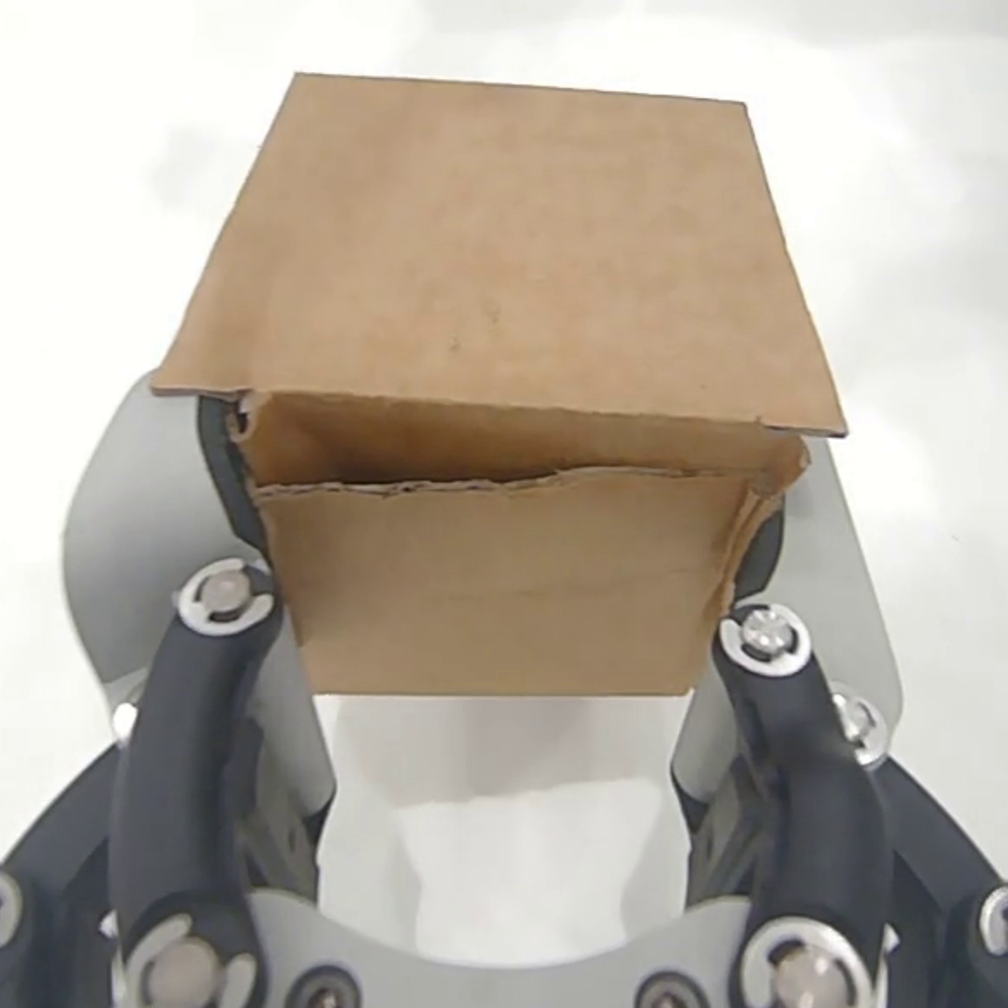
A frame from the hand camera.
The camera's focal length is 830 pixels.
**Do you know how wide the brown cardboard carton seen at x=514, y=338 is?**
Close to 8.2 cm.

